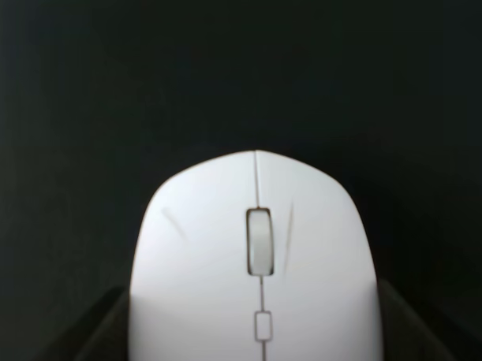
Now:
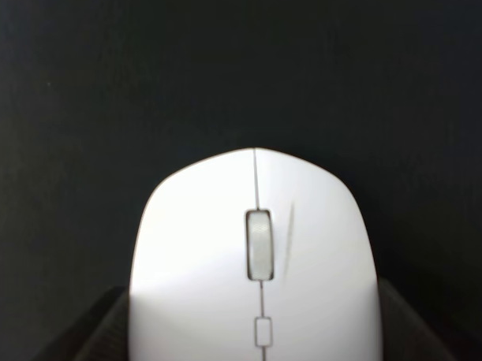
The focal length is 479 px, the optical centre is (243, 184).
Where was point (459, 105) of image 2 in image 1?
[424, 113]
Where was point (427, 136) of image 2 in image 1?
[397, 142]
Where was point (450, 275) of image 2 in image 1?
[422, 265]
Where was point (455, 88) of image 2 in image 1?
[420, 98]
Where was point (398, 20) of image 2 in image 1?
[367, 40]
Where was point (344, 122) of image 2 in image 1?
[322, 132]
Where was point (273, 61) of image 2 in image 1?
[257, 81]
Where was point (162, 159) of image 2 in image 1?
[163, 170]
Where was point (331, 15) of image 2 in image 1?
[307, 38]
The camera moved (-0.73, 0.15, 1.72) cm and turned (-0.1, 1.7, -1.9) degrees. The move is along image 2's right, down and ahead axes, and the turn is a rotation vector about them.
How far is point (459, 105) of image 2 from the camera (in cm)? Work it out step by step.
In image 1: (424, 113)
Lens distortion: small
With the camera's turn undone = (424, 113) rotated by (0.1, -1.7, 1.9) degrees = (410, 119)
Disparity in x = 410 − 459 = -49 px
Pixels from centre = 410 − 243 = 167 px
Depth = (focal length × move right − pixels from centre × move ahead) ÷ disparity = (479 × (-0.73) − 167 × 1.72) ÷ (-49) = (-349.67 − 287.24) ÷ (-49) = -636.91 ÷ (-49) = 13.0 cm
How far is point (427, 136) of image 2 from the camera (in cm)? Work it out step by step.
In image 1: (397, 142)
Lens distortion: small
With the camera's turn undone = (397, 142) rotated by (0.1, -1.7, 1.9) degrees = (383, 146)
Disparity in x = 383 − 427 = -44 px
Pixels from centre = 383 − 243 = 140 px
Depth = (focal length × move right − pixels from centre × move ahead) ÷ disparity = (479 × (-0.73) − 140 × 1.72) ÷ (-44) = (-349.67 − 240.8) ÷ (-44) = -590.47 ÷ (-44) = 13.4 cm
